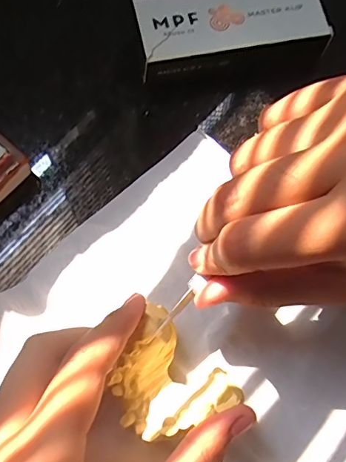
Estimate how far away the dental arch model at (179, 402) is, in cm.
18.6
